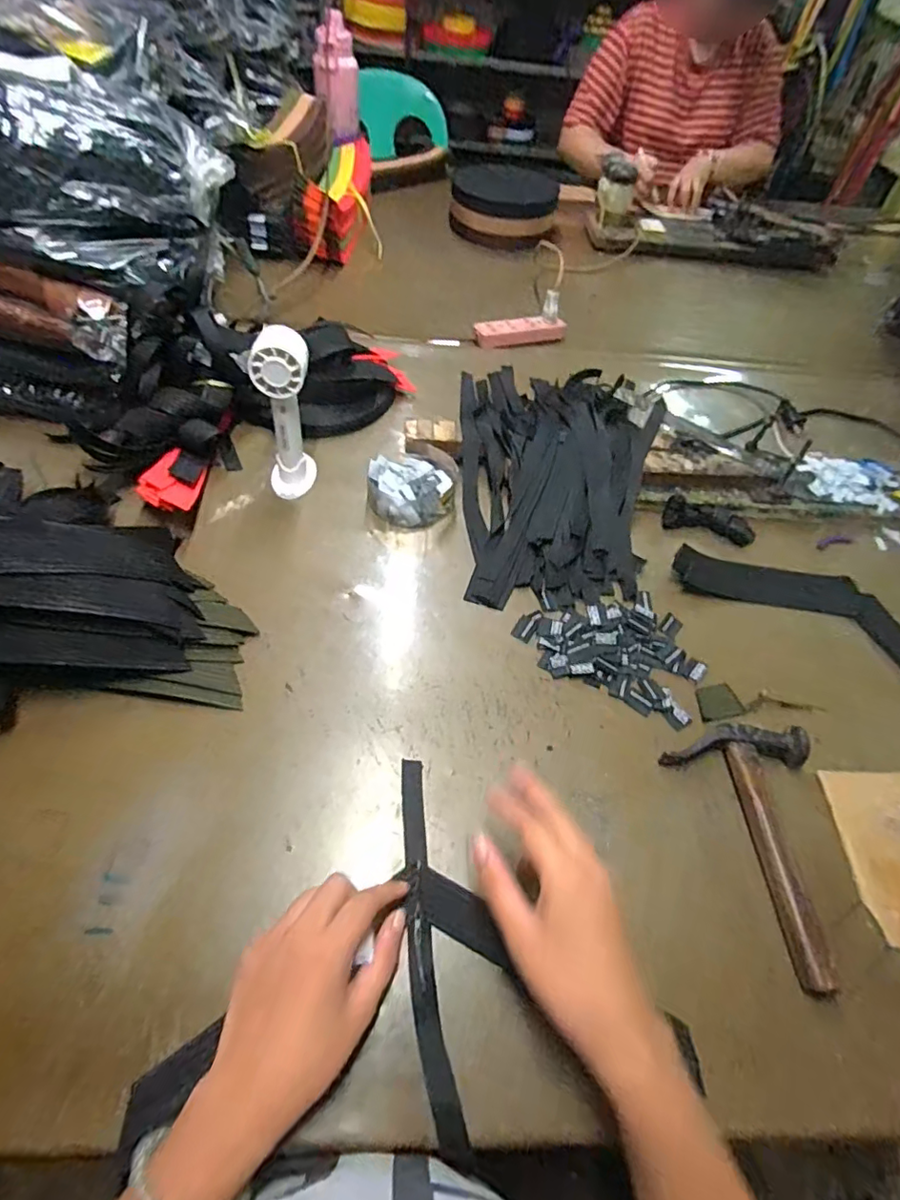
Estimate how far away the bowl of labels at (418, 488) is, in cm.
61.4
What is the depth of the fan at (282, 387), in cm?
57.0
